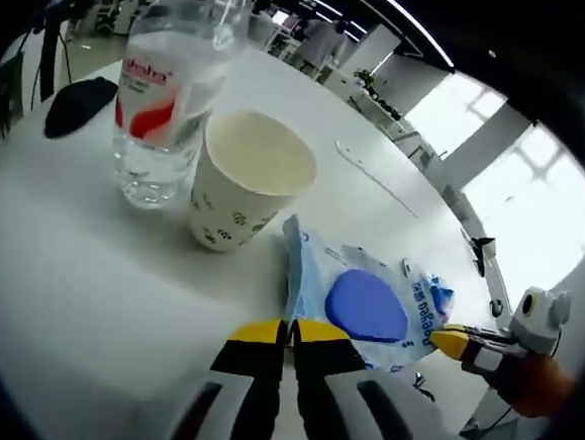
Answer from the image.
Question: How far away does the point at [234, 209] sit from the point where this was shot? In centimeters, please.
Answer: 9.9

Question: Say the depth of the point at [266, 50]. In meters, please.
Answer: 1.917

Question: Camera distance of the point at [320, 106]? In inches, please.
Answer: 20.7

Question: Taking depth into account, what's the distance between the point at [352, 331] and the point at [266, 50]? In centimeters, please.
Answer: 276.8

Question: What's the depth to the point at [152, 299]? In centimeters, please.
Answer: 10.4

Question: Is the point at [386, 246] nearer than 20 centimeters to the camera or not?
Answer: no

